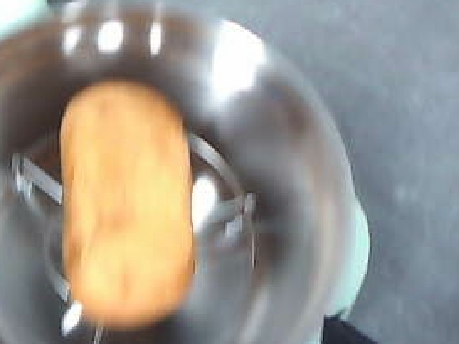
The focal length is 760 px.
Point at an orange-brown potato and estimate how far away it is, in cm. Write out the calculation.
Pixel: (125, 158)
Endpoints: (121, 80), (131, 325)
Span in pixels = √((131 − 121)² + (325 − 80)²) = 245 px
True span ≈ 9.2 cm
Distance from the camera = focal length × true span ÷ span in pixels = 760 × 9.2 ÷ 245 = 28.5 cm
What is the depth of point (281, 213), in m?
0.280
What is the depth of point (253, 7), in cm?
45.9
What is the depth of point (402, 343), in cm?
37.8
